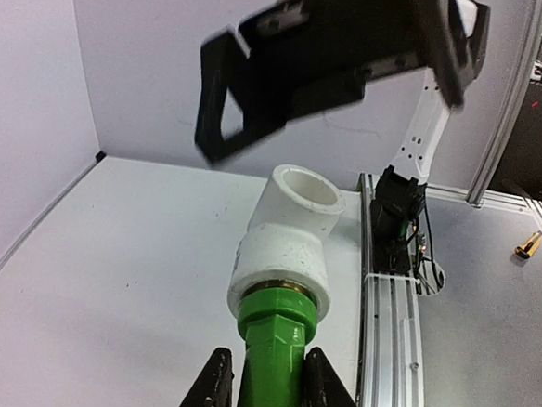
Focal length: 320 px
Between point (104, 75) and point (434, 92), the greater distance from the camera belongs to point (104, 75).
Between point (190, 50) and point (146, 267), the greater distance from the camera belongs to point (190, 50).
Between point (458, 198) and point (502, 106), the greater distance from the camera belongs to point (458, 198).
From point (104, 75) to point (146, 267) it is 52 cm.
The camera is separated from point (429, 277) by 52 cm.
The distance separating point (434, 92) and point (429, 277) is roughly 33 cm.
